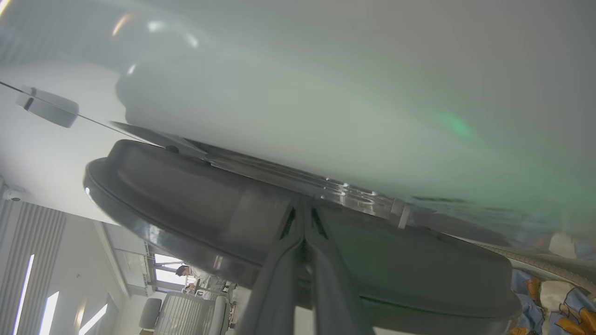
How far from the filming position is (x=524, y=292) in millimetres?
402

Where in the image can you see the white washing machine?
[326, 93]
